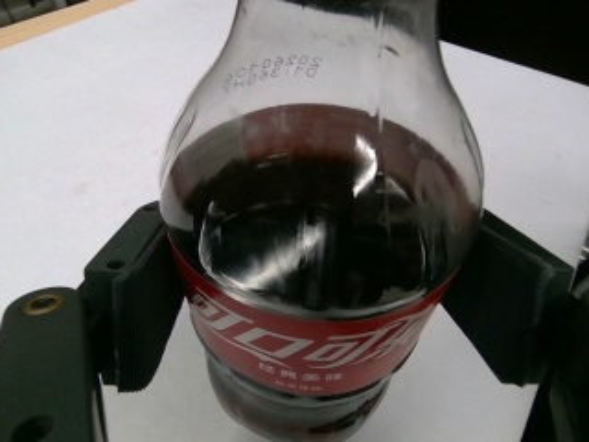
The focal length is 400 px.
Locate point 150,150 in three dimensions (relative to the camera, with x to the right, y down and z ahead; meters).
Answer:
(-0.107, -0.053, 0.293)

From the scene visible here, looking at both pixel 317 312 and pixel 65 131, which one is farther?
pixel 65 131

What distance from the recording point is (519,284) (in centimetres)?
8.0

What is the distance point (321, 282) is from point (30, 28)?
0.51m

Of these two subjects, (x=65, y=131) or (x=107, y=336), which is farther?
(x=65, y=131)

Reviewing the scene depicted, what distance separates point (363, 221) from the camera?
67mm

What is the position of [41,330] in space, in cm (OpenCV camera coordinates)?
(-4.0, 1.8, 6.2)

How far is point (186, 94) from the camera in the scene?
344 millimetres

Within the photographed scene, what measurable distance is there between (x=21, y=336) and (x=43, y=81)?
1.185ft

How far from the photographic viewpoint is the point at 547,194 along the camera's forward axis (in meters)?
0.30

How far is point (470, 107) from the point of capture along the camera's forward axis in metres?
0.36

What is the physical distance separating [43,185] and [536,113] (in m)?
0.41

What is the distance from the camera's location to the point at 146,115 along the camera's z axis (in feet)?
1.05

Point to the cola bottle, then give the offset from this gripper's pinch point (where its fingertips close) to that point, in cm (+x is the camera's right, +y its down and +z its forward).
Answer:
(317,249), offset (-0.2, 0.3, -4.6)

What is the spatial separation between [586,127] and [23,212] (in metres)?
0.45

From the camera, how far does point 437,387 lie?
196mm

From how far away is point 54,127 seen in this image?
0.991ft

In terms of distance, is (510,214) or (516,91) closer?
(510,214)
